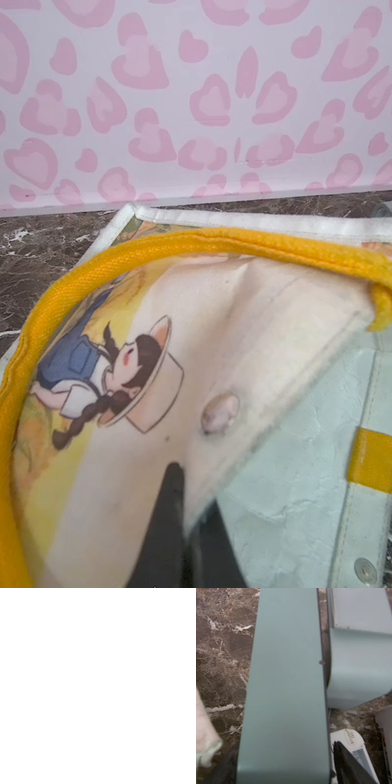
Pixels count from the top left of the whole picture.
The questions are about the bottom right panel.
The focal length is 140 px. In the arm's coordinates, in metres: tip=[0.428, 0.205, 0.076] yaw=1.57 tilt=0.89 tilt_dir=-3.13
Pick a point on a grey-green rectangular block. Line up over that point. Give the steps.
Grey-green rectangular block: pixel (283, 656)
Spot straight below the gripper: (287, 750)
Offset right in the picture ~ -0.002 m
Offset up in the picture ~ 0.048 m
Picture right, in the arm's axes = (cos(yaw), sin(yaw)) = (cos(1.57), sin(1.57)) = (0.001, 1.000)
Picture up, in the arm's axes = (-sin(yaw), cos(yaw)) = (-1.000, 0.001)
Move = offset right * picture right + offset up * picture up = -0.002 * (0.001, 1.000) + 0.048 * (-1.000, 0.001) = (-0.048, -0.002) m
Target = tip + move = (0.428, 0.205) + (-0.048, -0.002) = (0.380, 0.203) m
Distance to move = sqrt((-0.048)**2 + (-0.002)**2) = 0.048 m
Lined up before moving (within 0.02 m)? 0.048 >= 0.02, so no
